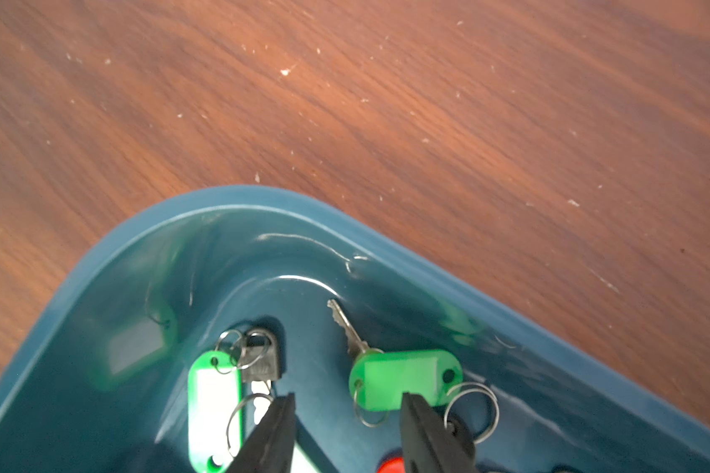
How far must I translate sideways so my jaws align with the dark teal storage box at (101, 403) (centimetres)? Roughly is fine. left by 8
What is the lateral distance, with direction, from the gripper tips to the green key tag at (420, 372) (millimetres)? right by 36
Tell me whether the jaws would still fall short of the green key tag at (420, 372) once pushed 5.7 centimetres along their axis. No
